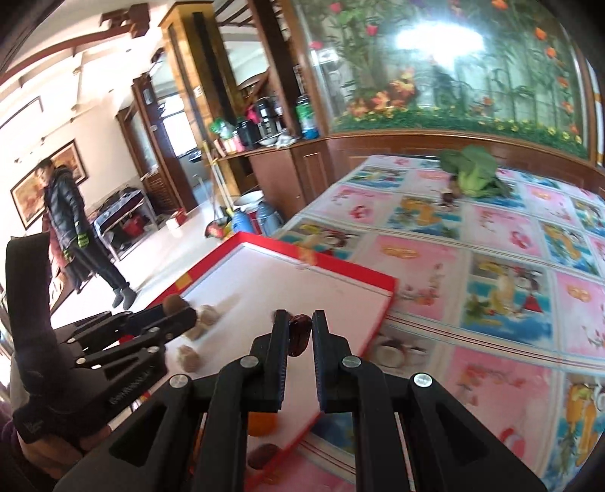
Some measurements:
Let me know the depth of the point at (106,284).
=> 2.14m
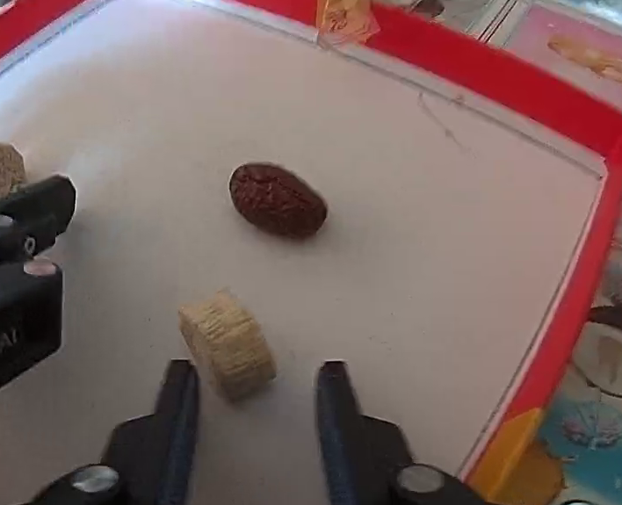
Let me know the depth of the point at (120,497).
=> 0.07m
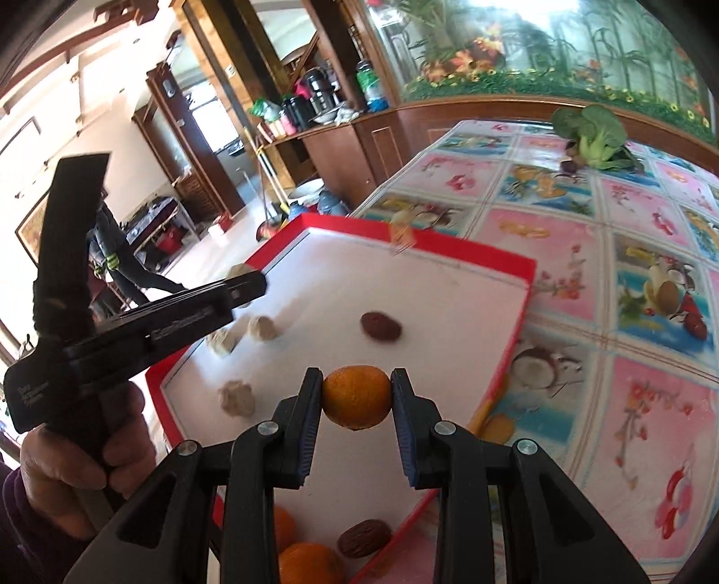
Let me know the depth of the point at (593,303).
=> 0.15m
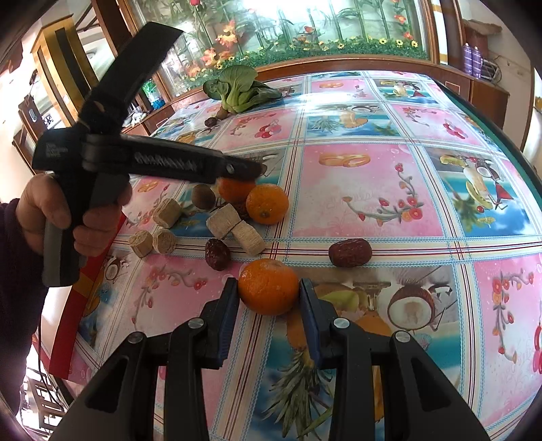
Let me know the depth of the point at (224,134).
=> 0.31m
